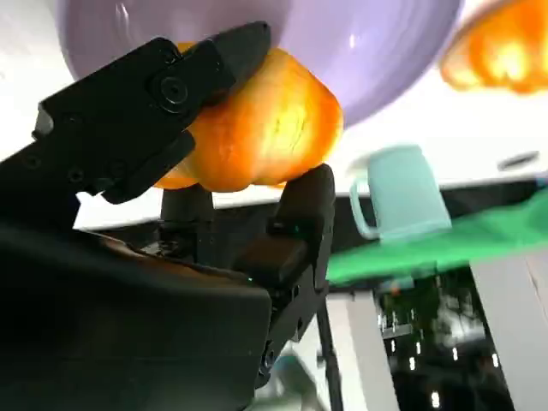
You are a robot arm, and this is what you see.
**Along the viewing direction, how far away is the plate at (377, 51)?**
20.9 cm.

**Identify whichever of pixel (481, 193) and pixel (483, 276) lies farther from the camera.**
Pixel (483, 276).

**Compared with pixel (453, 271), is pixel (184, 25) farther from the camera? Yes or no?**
No.

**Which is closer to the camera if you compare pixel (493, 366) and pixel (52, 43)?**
Pixel (52, 43).

